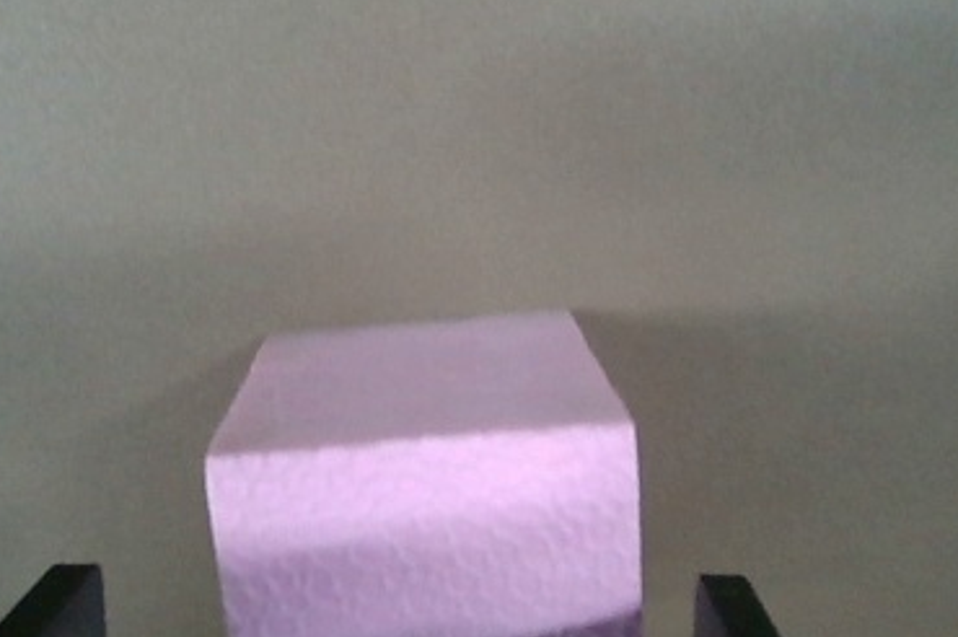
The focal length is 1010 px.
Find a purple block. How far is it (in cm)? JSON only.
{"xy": [423, 485], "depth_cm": 13.5}
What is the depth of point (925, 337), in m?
0.20
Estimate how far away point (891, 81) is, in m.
0.19
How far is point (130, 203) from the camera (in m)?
0.19
